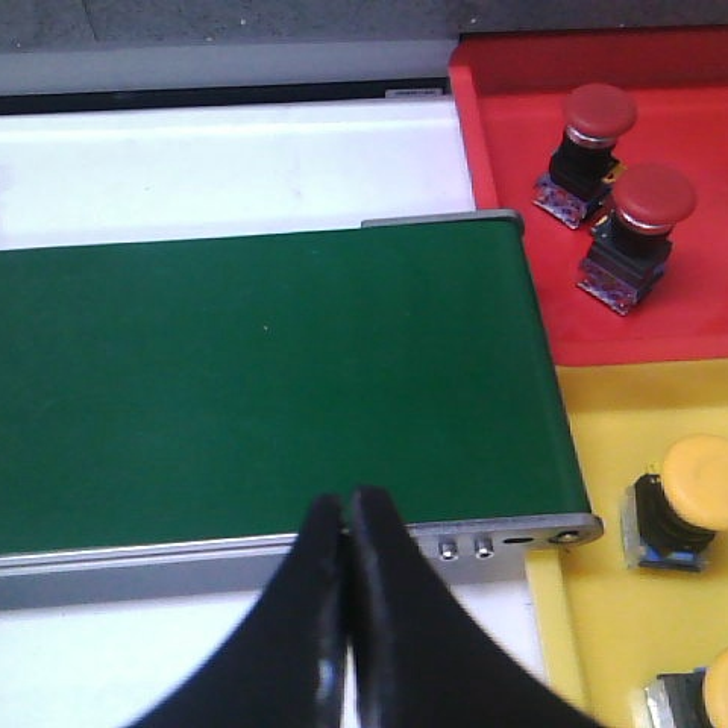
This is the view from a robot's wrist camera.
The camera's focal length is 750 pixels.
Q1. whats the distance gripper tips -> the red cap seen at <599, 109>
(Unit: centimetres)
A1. 33.8

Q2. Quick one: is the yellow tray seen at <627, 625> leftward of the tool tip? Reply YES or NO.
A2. NO

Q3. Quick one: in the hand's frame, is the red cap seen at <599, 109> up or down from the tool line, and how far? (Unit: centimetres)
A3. 4.9 up

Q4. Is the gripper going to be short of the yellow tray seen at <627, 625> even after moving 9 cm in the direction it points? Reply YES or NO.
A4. YES

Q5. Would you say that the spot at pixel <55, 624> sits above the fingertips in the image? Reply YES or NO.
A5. NO

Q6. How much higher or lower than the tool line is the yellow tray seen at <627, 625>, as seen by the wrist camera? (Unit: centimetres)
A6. 15.5 down

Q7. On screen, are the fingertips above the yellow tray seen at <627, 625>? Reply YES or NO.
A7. YES

